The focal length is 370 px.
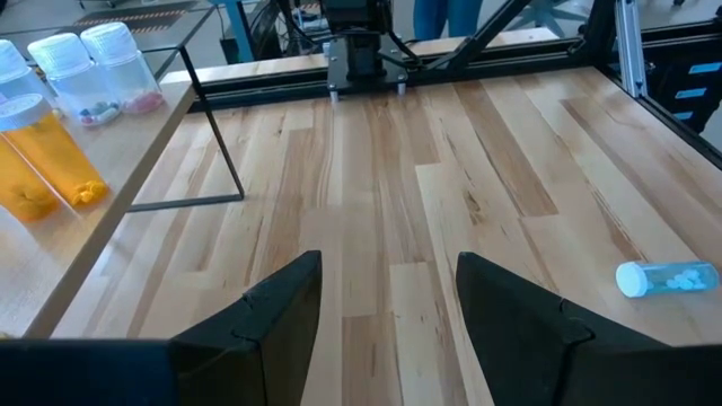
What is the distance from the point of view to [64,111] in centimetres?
29.7

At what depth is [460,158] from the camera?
1.441ft

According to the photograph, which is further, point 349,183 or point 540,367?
point 349,183

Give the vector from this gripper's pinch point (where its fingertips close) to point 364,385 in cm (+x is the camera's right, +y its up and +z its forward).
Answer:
(-0.9, -11.1, 15.4)

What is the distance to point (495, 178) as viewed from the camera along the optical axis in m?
0.41

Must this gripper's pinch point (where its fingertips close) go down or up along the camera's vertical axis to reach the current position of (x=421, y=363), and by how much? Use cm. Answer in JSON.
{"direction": "down", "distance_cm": 9.8}

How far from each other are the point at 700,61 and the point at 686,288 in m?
0.48

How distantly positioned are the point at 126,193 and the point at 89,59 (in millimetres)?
121

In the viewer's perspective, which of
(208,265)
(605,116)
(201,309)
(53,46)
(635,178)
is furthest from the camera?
(605,116)

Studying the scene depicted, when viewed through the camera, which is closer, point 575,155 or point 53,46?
point 53,46

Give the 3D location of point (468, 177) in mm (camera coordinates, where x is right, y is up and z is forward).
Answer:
(119, 32, 412)

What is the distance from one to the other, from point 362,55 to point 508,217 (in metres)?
0.34

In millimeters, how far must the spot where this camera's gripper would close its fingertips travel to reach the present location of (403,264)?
231

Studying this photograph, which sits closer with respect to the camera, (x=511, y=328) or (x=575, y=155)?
(x=511, y=328)

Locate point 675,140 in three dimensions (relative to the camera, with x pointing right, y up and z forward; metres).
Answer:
(0.362, 0.077, 0.420)

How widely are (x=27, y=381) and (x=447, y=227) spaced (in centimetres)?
34.8

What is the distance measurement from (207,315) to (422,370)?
0.623ft

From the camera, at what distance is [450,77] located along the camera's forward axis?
1.886 feet

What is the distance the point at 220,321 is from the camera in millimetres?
64

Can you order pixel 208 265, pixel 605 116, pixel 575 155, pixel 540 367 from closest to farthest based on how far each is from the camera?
1. pixel 540 367
2. pixel 208 265
3. pixel 575 155
4. pixel 605 116

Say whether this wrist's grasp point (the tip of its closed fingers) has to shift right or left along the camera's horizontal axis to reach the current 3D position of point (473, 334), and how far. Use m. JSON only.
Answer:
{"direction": "right", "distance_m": 0.018}

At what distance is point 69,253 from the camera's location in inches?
7.34

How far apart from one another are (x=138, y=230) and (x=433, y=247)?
0.33 m

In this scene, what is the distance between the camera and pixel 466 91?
0.55 m

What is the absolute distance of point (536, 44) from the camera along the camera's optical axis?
595mm

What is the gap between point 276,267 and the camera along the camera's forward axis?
350mm

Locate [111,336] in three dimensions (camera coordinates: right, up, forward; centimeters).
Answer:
(-21.9, -11.3, 31.4)
